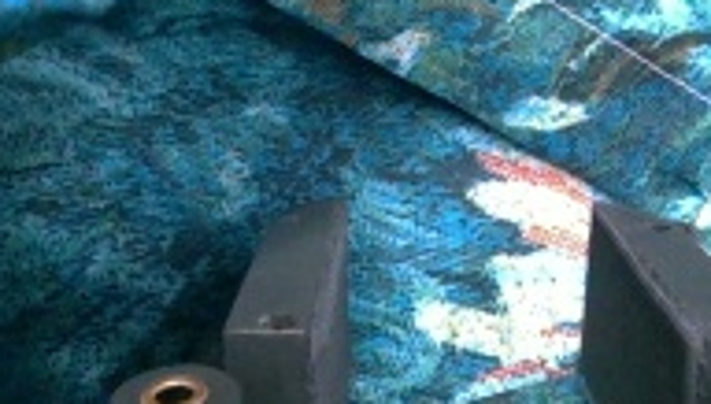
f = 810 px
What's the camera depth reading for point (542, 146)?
11.6 cm
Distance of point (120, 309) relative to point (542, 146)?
6.3 cm
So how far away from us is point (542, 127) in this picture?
11.5 cm
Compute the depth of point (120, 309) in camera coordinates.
8.8 cm
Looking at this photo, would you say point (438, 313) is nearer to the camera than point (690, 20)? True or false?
true
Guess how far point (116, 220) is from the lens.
9.1 cm
